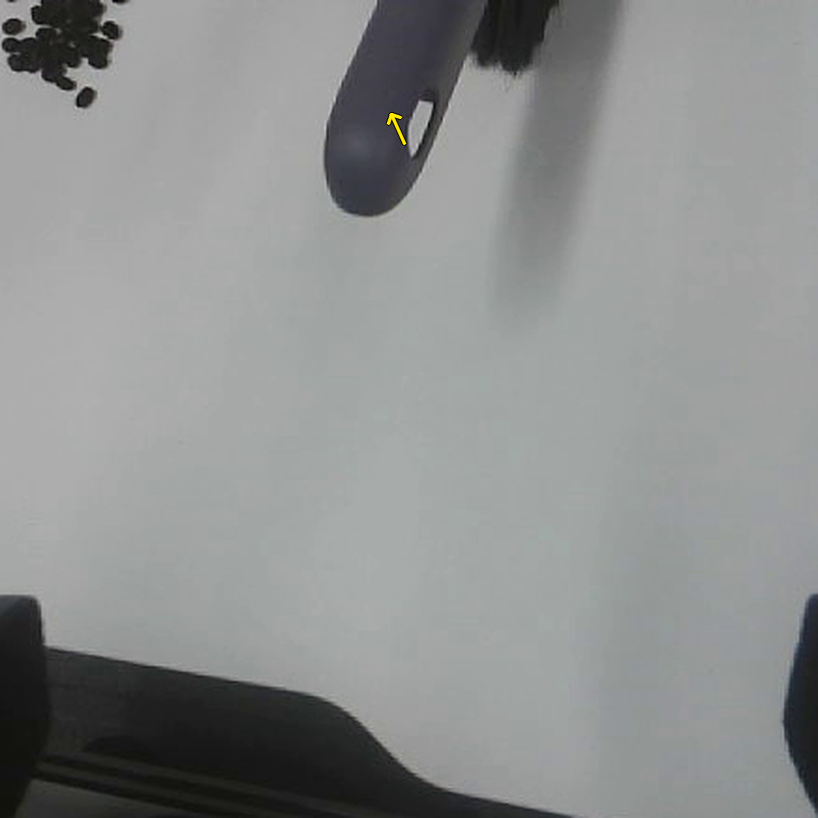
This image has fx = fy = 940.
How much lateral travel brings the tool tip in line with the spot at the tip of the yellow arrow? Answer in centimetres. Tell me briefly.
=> About 0.4 cm to the left, I think.
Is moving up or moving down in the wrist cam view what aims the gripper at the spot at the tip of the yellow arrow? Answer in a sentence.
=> Shift up.
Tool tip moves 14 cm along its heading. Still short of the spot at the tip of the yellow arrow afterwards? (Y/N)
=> Y.
